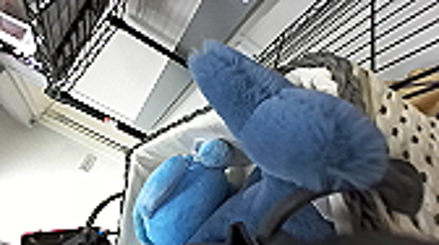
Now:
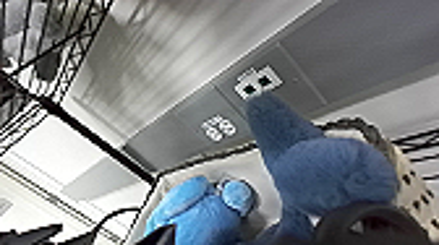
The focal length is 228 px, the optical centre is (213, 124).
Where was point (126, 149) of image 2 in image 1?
[179, 49]
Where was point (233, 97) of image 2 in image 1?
out of view
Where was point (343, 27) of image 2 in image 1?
out of view
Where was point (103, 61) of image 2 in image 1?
out of view
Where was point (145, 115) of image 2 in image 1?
[187, 11]
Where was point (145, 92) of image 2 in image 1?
out of view
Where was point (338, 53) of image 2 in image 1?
out of view
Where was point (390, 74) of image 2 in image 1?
out of view
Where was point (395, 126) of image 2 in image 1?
out of view
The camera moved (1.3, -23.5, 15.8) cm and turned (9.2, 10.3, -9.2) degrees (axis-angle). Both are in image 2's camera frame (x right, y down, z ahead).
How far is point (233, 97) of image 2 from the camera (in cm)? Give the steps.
In image 1: out of view, so can't triangulate
Depth: about 36.9 cm
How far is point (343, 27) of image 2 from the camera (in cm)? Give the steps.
In image 1: out of view, so can't triangulate
Depth: about 25.3 cm
